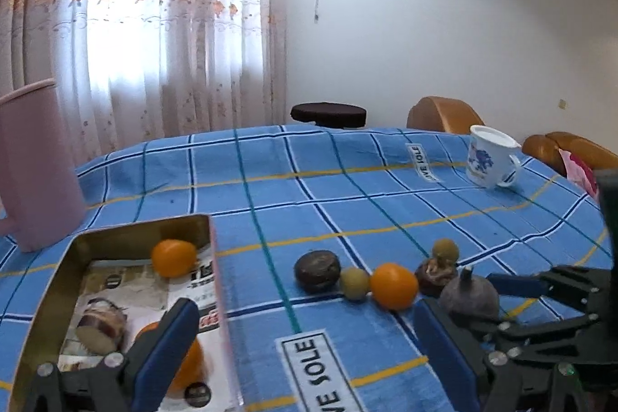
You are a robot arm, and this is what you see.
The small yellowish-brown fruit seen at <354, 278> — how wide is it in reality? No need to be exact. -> Around 2 cm.
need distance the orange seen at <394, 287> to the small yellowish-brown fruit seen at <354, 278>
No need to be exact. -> Around 3 cm.
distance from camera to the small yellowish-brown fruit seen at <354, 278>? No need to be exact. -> Around 21 cm.
